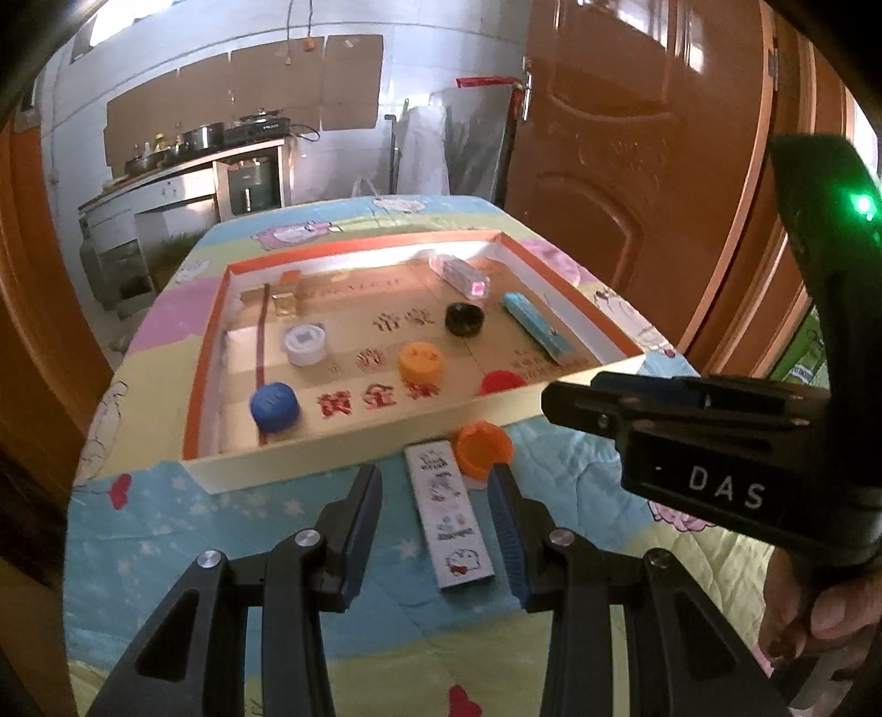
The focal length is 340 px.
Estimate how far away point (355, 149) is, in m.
1.604
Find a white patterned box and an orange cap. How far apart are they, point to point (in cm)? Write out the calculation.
White patterned box: pixel (449, 509), depth ~ 15.2 cm
Orange cap: pixel (483, 448), depth ~ 17.9 cm
Difference across the image ~ 3.1 cm
Depth difference = 17.9 - 15.2 = 2.7 cm
Distance = sqrt(difference across the image**2 + depth difference**2) = sqrt(3.1**2 + 2.7**2) = 4.1 cm
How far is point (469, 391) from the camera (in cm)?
21.9
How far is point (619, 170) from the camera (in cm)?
54.4
